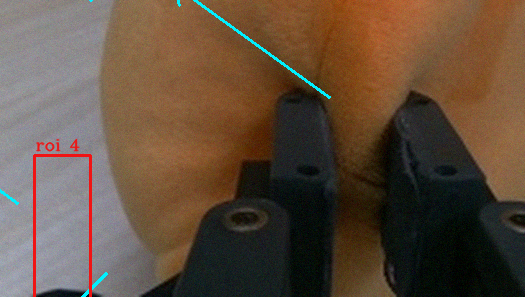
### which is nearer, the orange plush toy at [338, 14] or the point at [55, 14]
the orange plush toy at [338, 14]

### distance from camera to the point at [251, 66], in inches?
3.8 inches

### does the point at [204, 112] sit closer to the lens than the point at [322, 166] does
no

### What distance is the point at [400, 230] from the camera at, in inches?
3.3 inches

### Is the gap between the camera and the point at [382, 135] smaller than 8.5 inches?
yes

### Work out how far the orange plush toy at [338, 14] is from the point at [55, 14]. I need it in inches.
7.3 inches

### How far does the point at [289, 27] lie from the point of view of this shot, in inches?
3.5 inches

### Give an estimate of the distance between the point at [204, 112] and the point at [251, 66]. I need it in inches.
0.5 inches

